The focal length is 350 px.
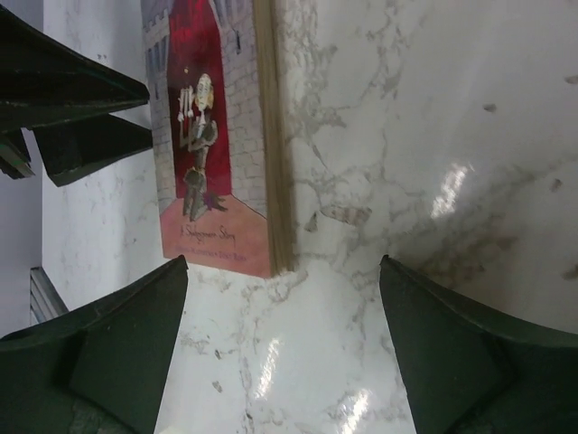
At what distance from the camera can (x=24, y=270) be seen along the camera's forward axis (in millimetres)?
574

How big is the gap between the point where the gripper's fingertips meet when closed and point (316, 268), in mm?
35

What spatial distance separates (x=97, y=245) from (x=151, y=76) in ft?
0.673

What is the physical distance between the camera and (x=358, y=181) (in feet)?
0.519

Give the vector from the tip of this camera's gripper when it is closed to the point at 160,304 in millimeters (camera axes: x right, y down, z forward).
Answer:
(-40, 8, -32)

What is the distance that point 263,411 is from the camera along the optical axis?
0.219 metres

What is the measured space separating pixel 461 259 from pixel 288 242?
0.284ft

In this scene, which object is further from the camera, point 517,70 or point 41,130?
point 41,130

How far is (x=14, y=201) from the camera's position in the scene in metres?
0.515

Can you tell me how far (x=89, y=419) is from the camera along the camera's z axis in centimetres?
7.6

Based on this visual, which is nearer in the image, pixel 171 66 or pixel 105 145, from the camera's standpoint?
pixel 171 66

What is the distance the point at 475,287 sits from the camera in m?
0.130

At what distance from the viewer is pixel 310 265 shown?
0.596 feet

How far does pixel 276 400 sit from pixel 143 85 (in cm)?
20.8

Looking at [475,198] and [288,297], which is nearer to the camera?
[475,198]

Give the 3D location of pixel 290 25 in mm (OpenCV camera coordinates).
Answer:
(1, -96, 175)

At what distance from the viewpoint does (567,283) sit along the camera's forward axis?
111mm

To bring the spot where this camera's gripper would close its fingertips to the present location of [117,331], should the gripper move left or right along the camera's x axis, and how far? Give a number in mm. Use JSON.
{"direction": "left", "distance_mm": 41}

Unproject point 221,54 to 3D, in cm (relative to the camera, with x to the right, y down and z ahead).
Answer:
(-3.6, -9.0, 19.3)

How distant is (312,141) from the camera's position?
0.173 meters

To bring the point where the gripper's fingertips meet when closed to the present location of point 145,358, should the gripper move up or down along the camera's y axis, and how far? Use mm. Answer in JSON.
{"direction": "down", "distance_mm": 21}

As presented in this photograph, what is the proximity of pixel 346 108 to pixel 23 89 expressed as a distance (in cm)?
17.2

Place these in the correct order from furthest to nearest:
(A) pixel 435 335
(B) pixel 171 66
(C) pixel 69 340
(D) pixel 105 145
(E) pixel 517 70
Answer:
(D) pixel 105 145
(B) pixel 171 66
(E) pixel 517 70
(A) pixel 435 335
(C) pixel 69 340

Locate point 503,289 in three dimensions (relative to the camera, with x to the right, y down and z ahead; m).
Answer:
(0.076, 0.025, 0.124)

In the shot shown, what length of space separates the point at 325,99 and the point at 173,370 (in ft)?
0.816

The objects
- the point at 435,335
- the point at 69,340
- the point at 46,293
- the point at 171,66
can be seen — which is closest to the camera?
the point at 69,340

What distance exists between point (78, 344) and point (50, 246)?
20.42 inches
